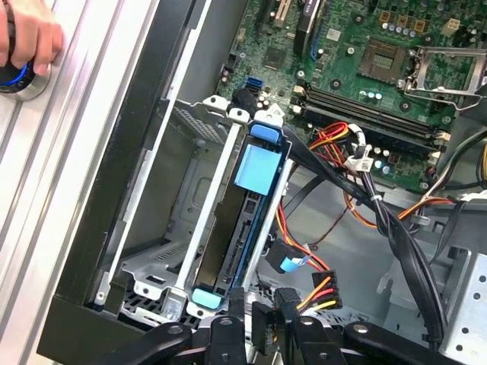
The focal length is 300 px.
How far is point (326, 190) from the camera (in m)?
0.332
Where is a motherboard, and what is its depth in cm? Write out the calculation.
Position in the image: (332, 61)
Edges: (242, 20), (463, 103)
Apparent size = √((463 - 242)² + (103 - 20)²) = 236 px
Physical size ≈ 24.3 cm
Distance from the camera = focal length · physical size / apparent size = 300 · 24.3 / 236 = 30.9 cm
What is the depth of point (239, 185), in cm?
18.2
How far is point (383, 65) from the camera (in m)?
0.316
